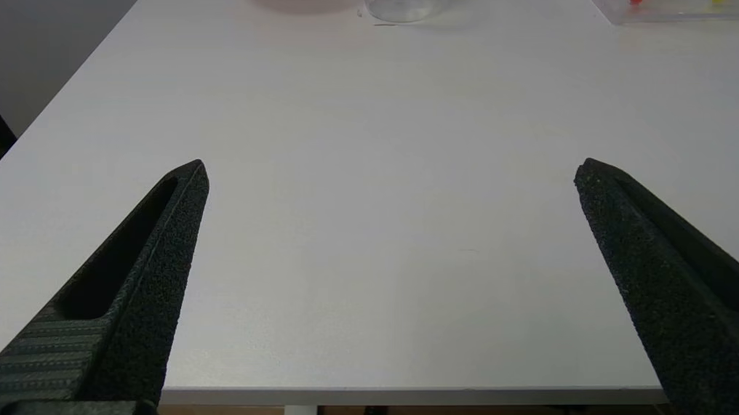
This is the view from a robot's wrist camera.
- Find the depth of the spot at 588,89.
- 36.3 centimetres.
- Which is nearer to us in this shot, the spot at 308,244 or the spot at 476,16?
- The spot at 308,244.
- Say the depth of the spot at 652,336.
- 9.2 centimetres.
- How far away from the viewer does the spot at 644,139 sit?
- 32.1 centimetres.
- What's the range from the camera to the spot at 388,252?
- 26.5 centimetres.
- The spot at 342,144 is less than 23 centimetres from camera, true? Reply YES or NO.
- NO.
